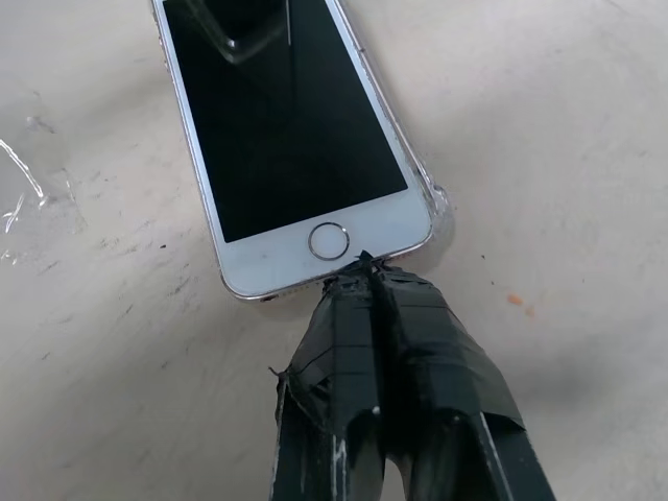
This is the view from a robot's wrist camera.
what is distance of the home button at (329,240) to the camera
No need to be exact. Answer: Depth: 4 inches.
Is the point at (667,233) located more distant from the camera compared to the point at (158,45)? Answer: no
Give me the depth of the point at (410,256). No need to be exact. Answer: Maybe 5 inches.
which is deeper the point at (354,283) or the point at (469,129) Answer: The point at (469,129) sits farther back.
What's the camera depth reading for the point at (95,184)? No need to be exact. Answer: It's about 5 inches away.
